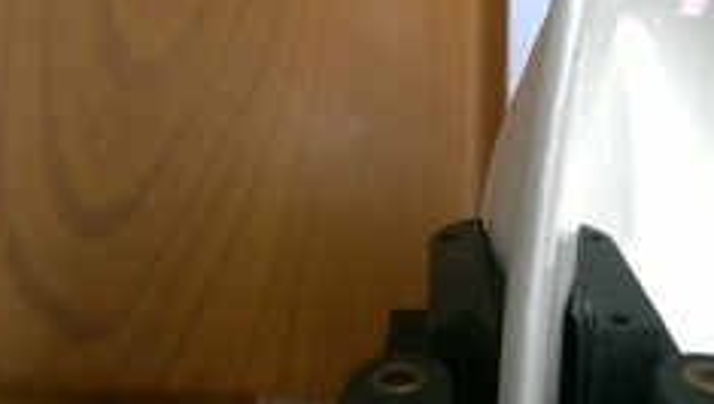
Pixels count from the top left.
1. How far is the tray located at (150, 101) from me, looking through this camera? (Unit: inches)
8.1 inches.
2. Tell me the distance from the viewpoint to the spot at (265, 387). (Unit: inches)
7.9 inches.
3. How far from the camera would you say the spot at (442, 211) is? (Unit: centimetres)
25.9 centimetres.
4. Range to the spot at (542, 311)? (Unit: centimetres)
7.3 centimetres.
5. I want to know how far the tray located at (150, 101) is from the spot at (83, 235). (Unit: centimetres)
4.4 centimetres.
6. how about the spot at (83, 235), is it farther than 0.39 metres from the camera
No.
